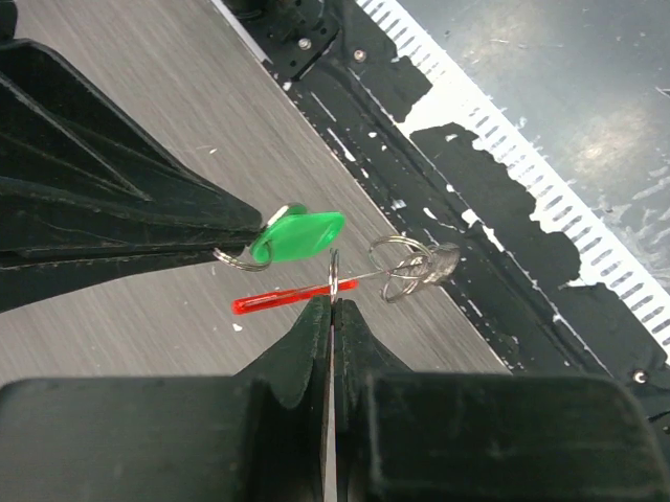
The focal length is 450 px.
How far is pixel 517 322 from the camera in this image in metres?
0.37

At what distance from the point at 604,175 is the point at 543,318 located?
4.75 inches

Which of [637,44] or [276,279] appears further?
[276,279]

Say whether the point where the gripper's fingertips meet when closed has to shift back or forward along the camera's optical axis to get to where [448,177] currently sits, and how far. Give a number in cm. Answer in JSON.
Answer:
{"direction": "forward", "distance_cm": 23.6}

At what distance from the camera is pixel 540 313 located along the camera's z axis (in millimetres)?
363

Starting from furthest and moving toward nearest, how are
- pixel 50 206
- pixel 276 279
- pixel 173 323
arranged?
1. pixel 173 323
2. pixel 276 279
3. pixel 50 206

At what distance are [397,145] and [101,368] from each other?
42.8cm

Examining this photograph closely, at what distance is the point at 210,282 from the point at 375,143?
222mm

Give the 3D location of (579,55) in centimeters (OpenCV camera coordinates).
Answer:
(19.0, -15.2, 34.8)

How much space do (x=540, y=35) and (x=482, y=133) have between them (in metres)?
0.09

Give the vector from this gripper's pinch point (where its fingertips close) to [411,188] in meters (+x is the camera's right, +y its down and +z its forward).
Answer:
(0.069, -0.074, 0.249)

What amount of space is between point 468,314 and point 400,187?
0.12 m

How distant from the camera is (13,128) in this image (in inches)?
4.30

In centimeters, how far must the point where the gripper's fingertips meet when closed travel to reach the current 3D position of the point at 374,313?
27.0

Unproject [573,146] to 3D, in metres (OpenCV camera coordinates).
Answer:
(0.187, -0.082, 0.351)

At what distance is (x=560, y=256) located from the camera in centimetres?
35.5

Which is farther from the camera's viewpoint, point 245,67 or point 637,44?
point 245,67

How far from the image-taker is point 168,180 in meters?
0.13

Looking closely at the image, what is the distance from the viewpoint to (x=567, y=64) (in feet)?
1.15

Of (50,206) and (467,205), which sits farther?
(467,205)

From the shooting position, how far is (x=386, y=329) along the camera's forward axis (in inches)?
16.16

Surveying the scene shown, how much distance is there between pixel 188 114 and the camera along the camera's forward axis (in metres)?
0.48

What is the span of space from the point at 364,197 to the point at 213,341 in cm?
22.2

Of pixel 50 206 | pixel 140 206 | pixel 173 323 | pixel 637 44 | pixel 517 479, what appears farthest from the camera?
pixel 173 323

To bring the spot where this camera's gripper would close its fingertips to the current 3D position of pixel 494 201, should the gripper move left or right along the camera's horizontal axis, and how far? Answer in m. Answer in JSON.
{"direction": "right", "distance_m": 0.133}

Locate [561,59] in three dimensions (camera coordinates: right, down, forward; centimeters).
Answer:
(17.8, -15.1, 35.2)

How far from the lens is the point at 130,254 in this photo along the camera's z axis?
4.51 inches
